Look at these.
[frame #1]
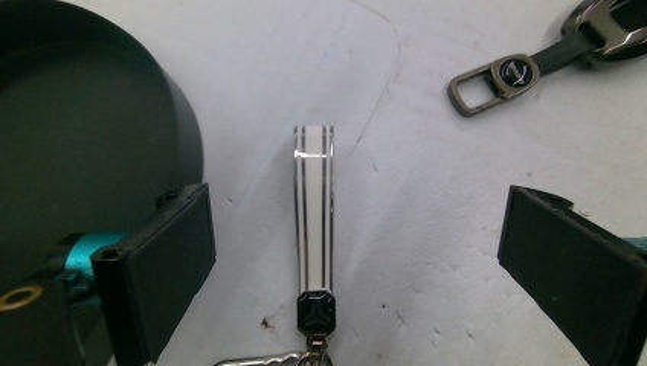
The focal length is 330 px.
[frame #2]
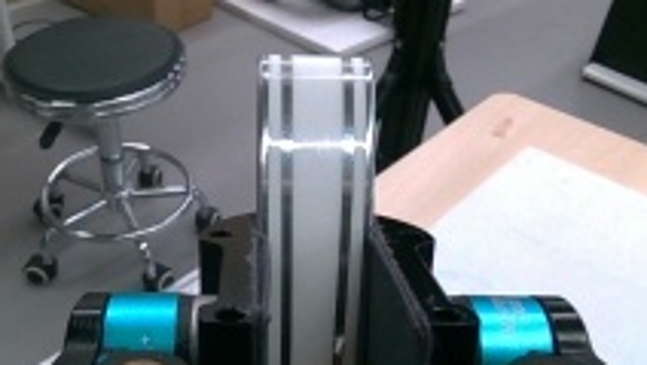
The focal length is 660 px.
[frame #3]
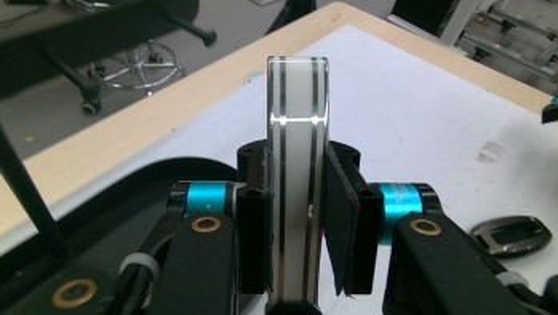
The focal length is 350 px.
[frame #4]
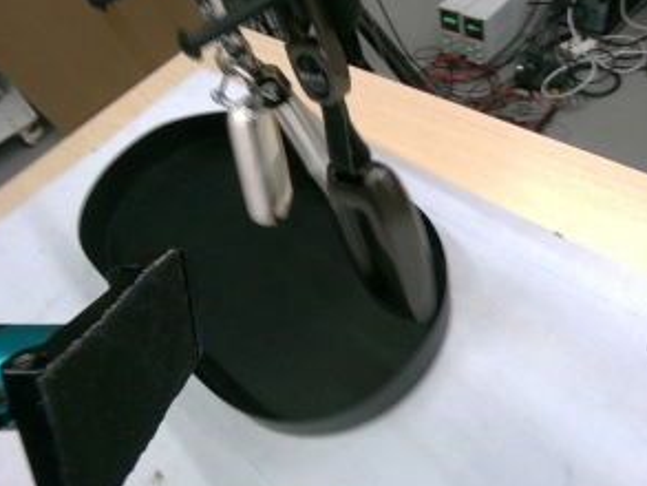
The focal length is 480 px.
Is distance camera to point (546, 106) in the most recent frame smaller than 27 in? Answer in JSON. {"answer": false}
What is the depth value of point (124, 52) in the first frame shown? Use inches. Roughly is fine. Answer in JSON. {"answer_in": 7}
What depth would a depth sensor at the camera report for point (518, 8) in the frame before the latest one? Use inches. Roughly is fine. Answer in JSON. {"answer_in": 98}
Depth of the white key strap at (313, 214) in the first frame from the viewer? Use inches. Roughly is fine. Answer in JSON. {"answer_in": 6}
